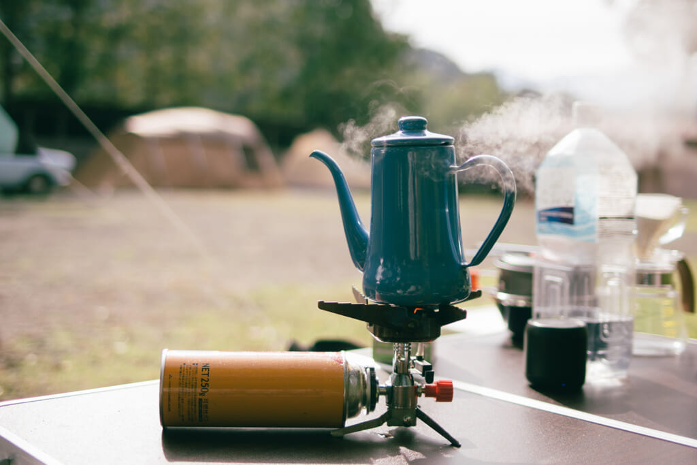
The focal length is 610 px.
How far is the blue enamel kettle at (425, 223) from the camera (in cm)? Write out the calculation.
Edges: (397, 121), (466, 298)
Actual size ≈ 22.9 cm
Size in the image = √((466 - 397)² + (298 - 121)²) = 190 px
Depth = focal length × actual size / size in the image = 610 × 22.9 / 190 = 73.5 cm
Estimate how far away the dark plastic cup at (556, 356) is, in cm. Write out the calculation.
Edges: (556, 319), (556, 393)
Actual size ≈ 11.6 cm
Size in the image = 393 - 319 = 74 px
Depth = focal length × actual size / size in the image = 610 × 11.6 / 74 = 95.6 cm
